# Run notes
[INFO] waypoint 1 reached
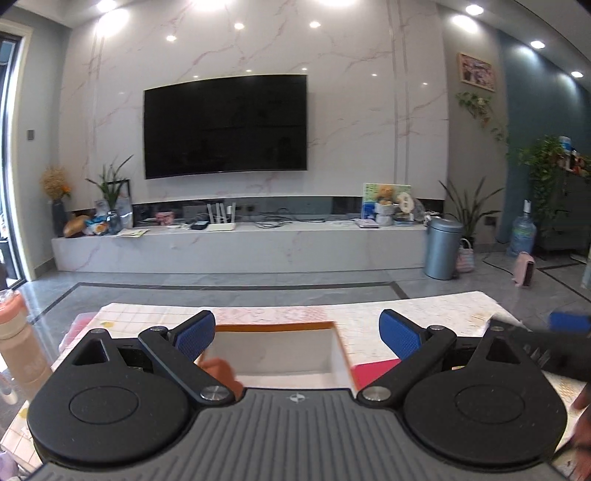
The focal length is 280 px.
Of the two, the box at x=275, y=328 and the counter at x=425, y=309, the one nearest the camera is the box.
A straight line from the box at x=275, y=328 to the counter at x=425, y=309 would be 0.45 meters long.
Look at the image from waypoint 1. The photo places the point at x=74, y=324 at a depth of 0.85 meters.
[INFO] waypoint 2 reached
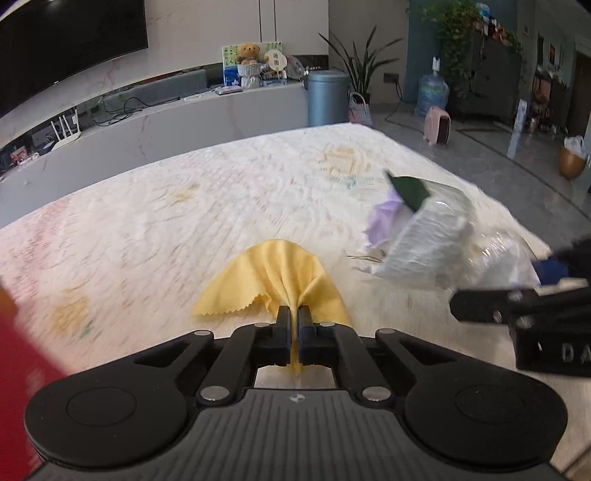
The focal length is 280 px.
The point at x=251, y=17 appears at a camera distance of 1.25 meters.
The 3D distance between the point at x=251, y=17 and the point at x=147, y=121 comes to 0.90 meters.
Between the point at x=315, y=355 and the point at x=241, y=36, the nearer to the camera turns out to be the point at x=315, y=355.
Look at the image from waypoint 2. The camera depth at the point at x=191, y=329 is 0.17 meters.
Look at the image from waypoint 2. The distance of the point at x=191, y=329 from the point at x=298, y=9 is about 1.96 meters.
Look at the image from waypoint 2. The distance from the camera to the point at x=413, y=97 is 2.04 meters.
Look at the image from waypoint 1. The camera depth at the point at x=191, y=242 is 1.79 meters.
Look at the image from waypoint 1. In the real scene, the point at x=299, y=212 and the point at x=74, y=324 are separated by 1.64 meters, point to point.
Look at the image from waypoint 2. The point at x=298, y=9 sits 1.30 meters from the camera.
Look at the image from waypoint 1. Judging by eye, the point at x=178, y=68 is 1.60 meters from the camera.
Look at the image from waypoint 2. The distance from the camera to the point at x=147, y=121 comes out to 1.23 meters.
